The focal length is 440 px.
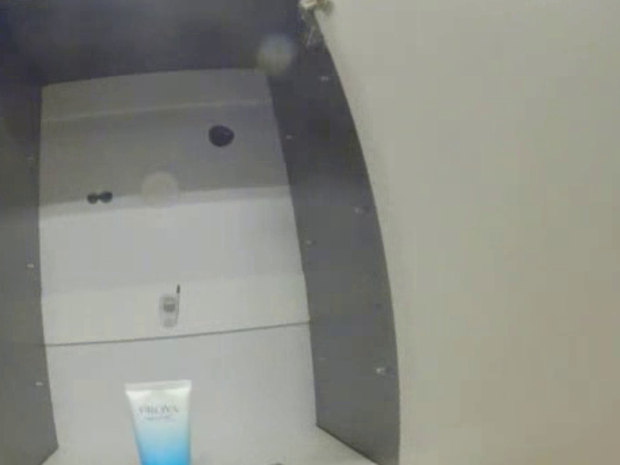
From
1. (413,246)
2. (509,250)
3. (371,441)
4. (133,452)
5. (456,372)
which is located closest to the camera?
(509,250)

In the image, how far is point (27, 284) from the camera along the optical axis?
0.444 meters

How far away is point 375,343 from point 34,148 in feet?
1.788

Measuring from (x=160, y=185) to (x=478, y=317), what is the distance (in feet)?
1.626

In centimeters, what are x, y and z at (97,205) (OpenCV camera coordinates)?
(-29.8, -4.8, 55.9)

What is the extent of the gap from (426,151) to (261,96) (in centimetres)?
48.3

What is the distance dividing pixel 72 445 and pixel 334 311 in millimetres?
404

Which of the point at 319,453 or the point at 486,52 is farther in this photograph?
the point at 319,453

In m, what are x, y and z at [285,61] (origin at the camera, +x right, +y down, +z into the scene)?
(-0.019, -0.275, 0.578)

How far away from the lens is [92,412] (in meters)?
0.472

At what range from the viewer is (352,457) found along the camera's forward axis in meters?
0.409

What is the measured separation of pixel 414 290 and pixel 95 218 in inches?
17.85

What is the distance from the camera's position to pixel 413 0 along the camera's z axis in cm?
25.0

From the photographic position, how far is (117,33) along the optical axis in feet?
1.589

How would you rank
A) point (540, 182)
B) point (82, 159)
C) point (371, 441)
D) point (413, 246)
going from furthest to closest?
point (82, 159) > point (371, 441) > point (413, 246) > point (540, 182)

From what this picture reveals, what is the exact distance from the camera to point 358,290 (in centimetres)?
42.7

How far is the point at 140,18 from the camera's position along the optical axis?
1.509 feet

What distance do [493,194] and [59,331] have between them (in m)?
0.533

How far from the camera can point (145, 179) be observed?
592mm

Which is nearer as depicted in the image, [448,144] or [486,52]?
[486,52]

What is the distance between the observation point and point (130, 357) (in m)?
0.510

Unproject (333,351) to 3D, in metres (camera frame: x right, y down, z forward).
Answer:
(0.033, 0.158, 0.499)

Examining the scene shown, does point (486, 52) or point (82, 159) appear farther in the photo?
point (82, 159)
